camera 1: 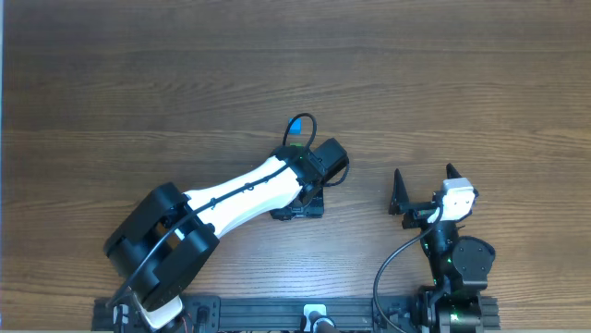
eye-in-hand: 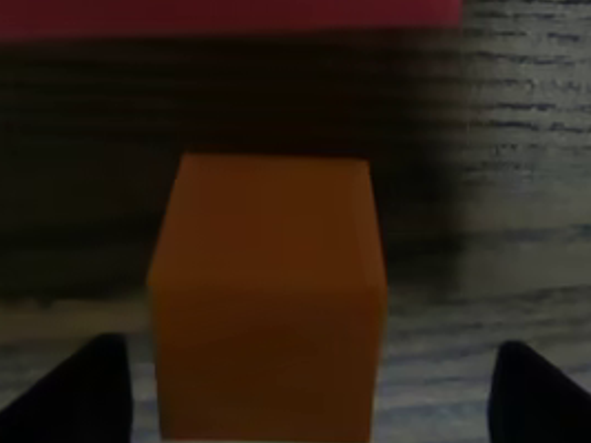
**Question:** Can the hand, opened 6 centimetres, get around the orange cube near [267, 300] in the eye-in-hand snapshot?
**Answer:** yep

